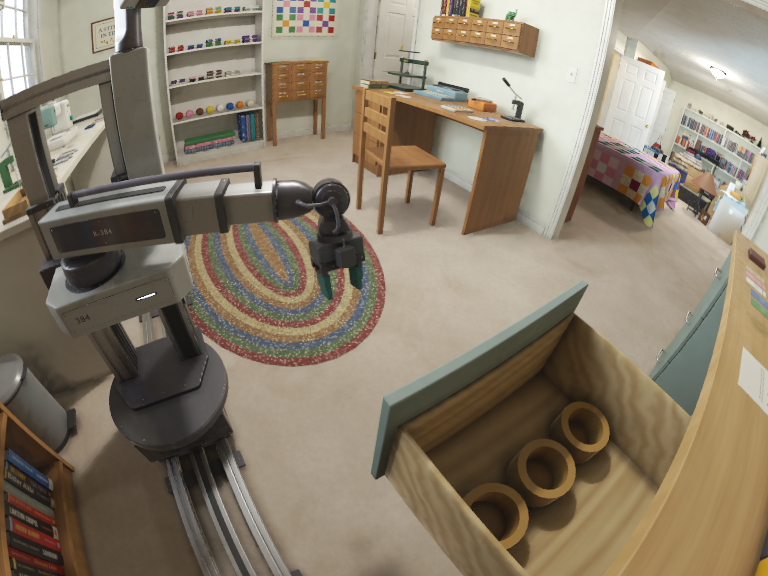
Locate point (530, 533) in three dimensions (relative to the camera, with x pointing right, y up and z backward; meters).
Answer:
(0.220, -0.369, -0.392)

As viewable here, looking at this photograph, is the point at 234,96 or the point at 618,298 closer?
the point at 618,298

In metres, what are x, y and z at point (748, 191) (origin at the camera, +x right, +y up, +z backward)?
(5.851, 1.549, -3.099)

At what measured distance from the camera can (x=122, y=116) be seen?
1.583ft

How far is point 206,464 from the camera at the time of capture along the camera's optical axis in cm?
92.8

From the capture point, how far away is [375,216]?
7.667ft

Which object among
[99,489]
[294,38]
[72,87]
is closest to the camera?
[72,87]

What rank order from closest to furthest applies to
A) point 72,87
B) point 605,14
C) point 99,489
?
point 72,87
point 99,489
point 605,14

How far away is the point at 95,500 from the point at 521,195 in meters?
2.982

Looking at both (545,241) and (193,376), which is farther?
(545,241)

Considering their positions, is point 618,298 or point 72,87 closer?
point 72,87

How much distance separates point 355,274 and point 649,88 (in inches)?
257.54

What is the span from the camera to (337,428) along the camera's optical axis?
113.4 centimetres

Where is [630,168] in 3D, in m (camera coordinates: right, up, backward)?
(2.733, 1.325, -2.964)

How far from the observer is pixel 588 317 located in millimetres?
1705

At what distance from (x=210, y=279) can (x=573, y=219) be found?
288.0 cm

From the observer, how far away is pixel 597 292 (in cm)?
189.9

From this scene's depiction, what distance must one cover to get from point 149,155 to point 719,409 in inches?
41.83

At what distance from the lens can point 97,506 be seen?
0.714 meters

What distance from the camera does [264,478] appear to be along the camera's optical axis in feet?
3.129

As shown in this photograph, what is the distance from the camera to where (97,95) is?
219.6 cm

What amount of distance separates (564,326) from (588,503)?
316mm

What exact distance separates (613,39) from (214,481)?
9.761 feet
